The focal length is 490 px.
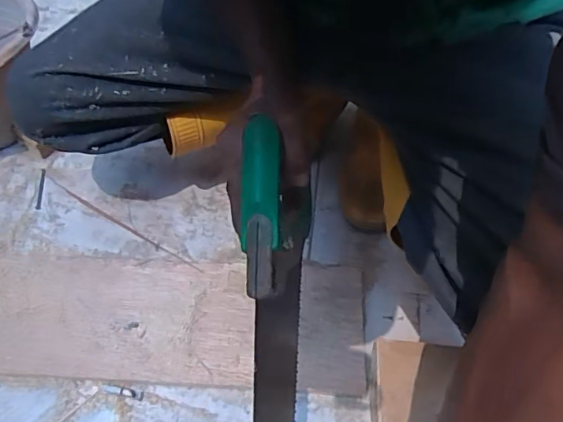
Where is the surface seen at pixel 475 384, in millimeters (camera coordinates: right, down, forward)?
(105, 94, 267)

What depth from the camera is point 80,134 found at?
1.674ft

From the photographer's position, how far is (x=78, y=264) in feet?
2.010

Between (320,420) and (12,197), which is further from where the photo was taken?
(12,197)

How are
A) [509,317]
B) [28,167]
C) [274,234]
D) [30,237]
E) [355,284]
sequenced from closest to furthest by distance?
[509,317] → [274,234] → [355,284] → [30,237] → [28,167]

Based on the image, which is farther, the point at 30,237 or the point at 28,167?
the point at 28,167

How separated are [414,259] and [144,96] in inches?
12.57

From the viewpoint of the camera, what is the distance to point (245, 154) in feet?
1.236

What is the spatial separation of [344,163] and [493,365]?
419mm

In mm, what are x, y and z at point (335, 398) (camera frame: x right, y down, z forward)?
(57, 200, 522)

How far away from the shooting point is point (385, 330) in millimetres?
569

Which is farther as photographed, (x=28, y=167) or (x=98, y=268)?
(x=28, y=167)

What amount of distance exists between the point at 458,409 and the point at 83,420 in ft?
1.309

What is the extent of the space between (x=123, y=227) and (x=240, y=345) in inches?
9.37

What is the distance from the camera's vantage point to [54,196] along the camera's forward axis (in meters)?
0.690

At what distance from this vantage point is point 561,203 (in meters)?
0.205

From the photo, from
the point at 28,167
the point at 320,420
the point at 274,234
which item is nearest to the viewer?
the point at 274,234

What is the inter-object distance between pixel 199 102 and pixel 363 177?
0.766 ft

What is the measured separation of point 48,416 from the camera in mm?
512

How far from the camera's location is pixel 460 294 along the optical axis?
369 mm

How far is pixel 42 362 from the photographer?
533 millimetres

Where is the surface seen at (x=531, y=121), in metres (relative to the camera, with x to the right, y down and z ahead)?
(0.203, -0.073, 0.402)

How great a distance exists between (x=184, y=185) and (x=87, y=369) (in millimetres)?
276
